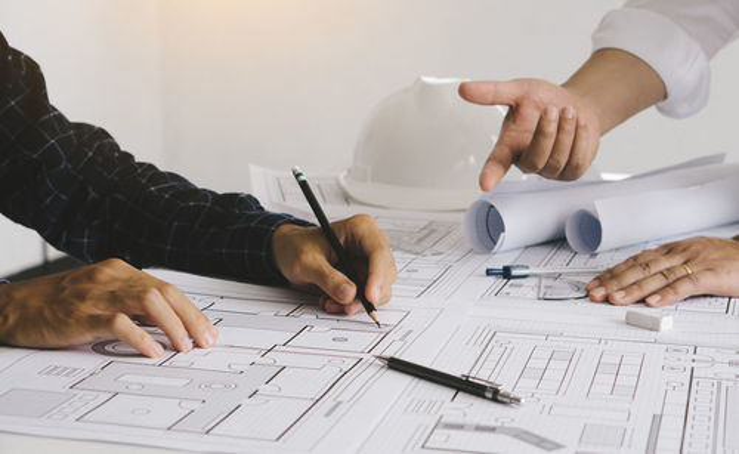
[request] How far does the white eraser lie from the point of view of this shot? I need it in m. Tell me briefly.
[reply] Roughly 1.34 m from the viewpoint.
[request] What is the distance between the camera and the white hard hat? I need it in m. Tell me briefly.
[reply] Maybe 1.85 m.
[request] the spot at pixel x=488, y=391 further from lens than the pencil at x=336, y=244
[reply] No
[request] What is the distance between the white eraser at x=649, y=320 and the white hard hat at x=423, y=148, measured point to point? I need it in m. Tell me briefly.
[reply] Close to 0.58 m.
[request] Determine whether the spot at pixel x=228, y=346 is located at a distance greater than 2 m from the camera.
[reply] No
